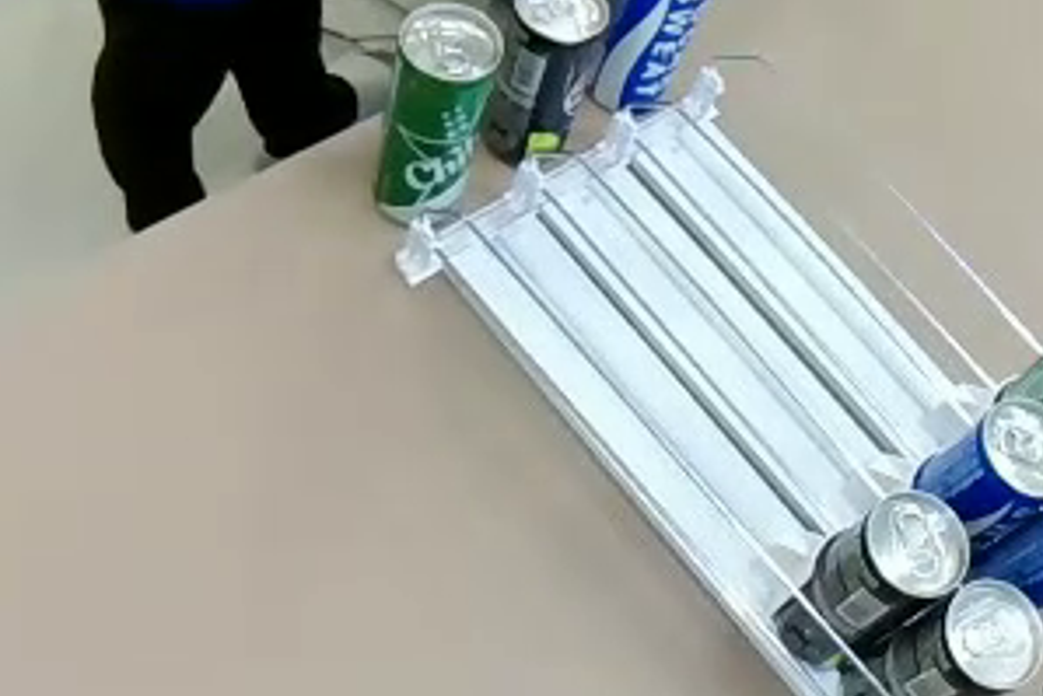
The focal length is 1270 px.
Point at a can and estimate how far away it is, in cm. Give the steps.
Location: (453, 47)
Opposite edges: (391, 105), (478, 119)
Apparent size = sqrt((478 - 391)**2 + (119 - 105)**2) = 88 px
Real size ~ 4.4 cm
Depth = focal length * real size / apparent size = 1270 * 4.4 / 88 = 63.5 cm
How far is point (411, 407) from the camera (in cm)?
66.1
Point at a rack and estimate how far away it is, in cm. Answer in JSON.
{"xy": [733, 372], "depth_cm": 71.2}
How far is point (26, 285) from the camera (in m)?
1.575
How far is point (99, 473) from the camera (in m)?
0.603
